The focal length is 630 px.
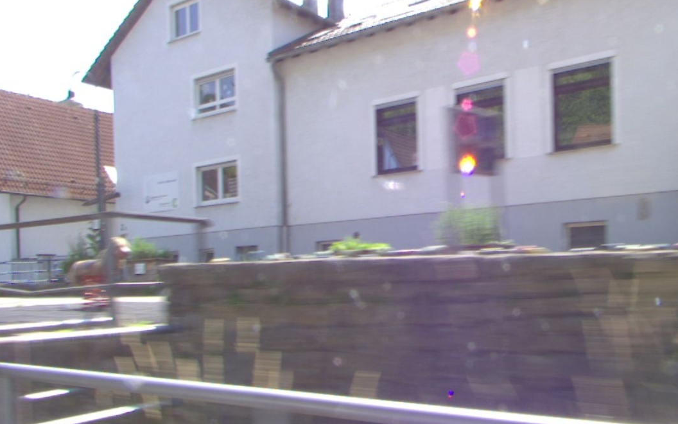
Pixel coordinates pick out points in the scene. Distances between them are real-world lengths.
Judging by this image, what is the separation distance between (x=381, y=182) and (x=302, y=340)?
504 inches

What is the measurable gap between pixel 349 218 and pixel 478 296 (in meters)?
13.6

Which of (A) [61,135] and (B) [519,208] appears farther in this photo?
(A) [61,135]

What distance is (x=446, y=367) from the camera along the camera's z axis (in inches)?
156

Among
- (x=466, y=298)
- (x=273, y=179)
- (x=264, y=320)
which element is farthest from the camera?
(x=273, y=179)

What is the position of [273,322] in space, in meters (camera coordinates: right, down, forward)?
(-0.44, 0.73, 4.38)

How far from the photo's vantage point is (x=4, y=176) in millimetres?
28330

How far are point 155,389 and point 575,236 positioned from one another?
34.0 feet

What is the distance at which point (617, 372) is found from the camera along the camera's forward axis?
11.5 ft

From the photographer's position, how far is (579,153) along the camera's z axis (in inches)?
522

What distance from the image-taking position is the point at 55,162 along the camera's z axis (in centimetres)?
3094

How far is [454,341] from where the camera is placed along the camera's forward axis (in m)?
3.98

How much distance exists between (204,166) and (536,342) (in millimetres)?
18547

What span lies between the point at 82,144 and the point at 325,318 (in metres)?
31.6

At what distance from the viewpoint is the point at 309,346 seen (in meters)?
4.29

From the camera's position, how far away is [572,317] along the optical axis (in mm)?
3740

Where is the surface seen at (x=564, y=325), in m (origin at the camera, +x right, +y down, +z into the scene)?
(1.41, 0.68, 3.75)

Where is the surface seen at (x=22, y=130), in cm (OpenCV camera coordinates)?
(-1373, -328, 3152)

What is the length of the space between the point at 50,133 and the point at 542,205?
25.9 m

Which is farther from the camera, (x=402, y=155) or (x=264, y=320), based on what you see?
(x=402, y=155)

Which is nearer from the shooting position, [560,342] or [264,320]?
[560,342]

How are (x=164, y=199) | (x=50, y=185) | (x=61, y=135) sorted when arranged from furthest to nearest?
(x=61, y=135)
(x=50, y=185)
(x=164, y=199)

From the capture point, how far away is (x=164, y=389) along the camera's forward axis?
4.57 metres
